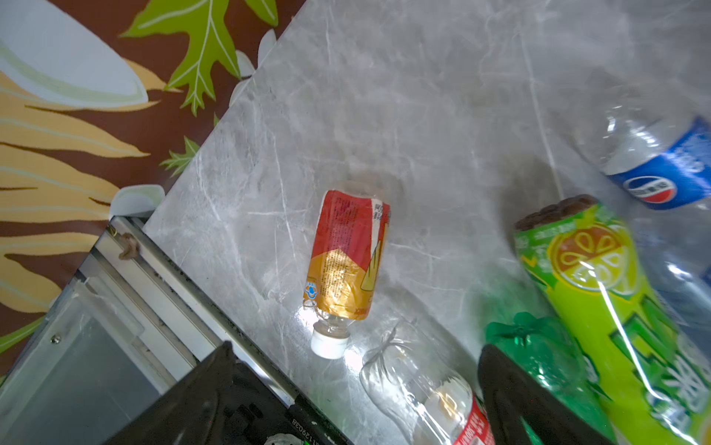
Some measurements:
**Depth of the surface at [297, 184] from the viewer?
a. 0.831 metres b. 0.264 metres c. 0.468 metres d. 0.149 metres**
b

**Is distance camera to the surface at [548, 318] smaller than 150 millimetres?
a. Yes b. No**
b

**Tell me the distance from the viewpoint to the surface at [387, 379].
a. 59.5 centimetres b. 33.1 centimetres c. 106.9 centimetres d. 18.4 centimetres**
d

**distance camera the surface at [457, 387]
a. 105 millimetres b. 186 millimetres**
b

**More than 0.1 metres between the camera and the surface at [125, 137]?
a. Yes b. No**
a

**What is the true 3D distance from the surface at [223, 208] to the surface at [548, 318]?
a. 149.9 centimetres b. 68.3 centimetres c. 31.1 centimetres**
c

